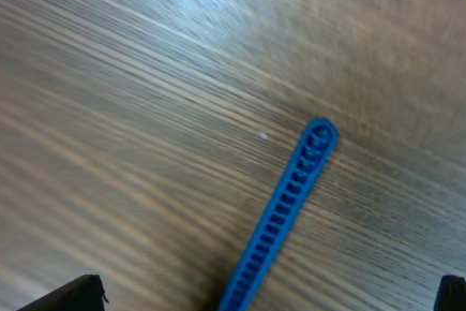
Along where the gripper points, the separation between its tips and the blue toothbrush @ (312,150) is 43 millimetres.
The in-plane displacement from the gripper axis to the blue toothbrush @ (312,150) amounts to 15 millimetres to the right and 24 millimetres up.
